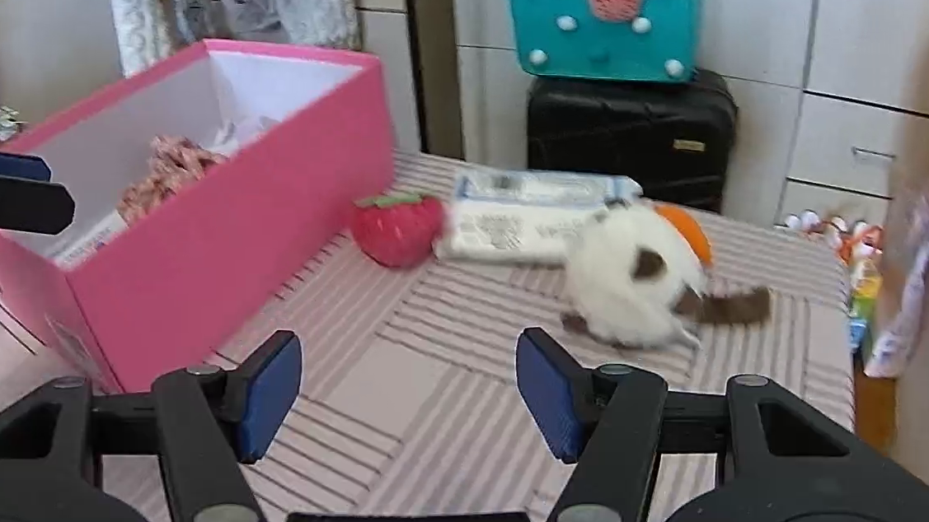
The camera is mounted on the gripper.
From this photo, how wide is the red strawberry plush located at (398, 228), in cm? 6.0 cm
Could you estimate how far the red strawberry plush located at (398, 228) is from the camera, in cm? 38.9 cm
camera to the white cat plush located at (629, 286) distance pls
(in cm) 28.8 cm
